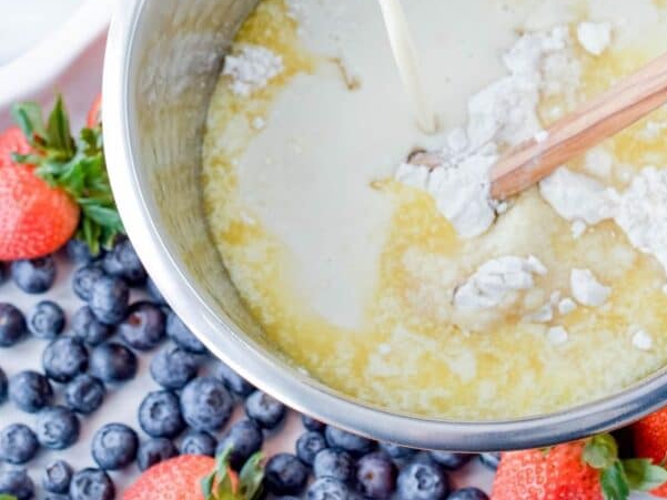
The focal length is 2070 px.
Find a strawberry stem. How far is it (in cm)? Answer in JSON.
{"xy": [72, 169], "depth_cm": 57.4}
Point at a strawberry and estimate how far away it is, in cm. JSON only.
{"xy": [559, 491], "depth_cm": 54.7}
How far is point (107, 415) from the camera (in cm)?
58.7
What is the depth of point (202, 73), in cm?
57.9
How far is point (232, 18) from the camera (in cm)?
58.7
